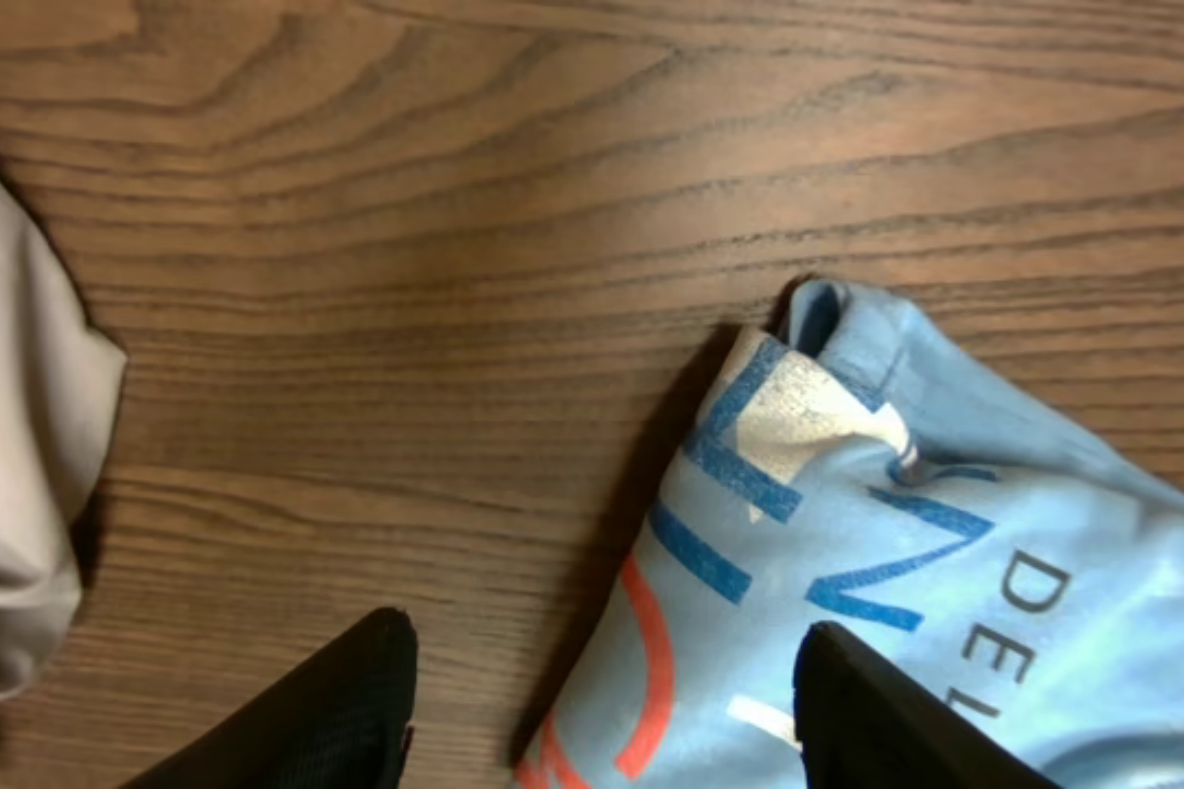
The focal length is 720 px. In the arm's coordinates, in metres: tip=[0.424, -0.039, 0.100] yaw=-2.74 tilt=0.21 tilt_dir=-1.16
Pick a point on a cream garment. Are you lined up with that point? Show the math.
Cream garment: pixel (12, 364)
Going straight down, the gripper lands at: (610, 428)
Gap right in the picture ≈ -0.146 m
Gap up in the picture ≈ 0.021 m
Picture right, in the arm's axes = (cos(yaw), sin(yaw)) = (cos(-2.74), sin(-2.74)) = (-0.920, -0.391)
Picture up, in the arm's axes = (-sin(yaw), cos(yaw)) = (0.391, -0.920)
Move = gap right · picture right + gap up · picture up = -0.146 · (-0.920, -0.391) + 0.021 · (0.391, -0.920) = (0.143, 0.038) m
Goal = tip + move = (0.424, -0.039) + (0.143, 0.038) = (0.567, -0.001) m
Distance to move = √(0.143² + 0.038²) = 0.148 m
Lined up (within 0.02 m)? 0.148 ≥ 0.02, so no
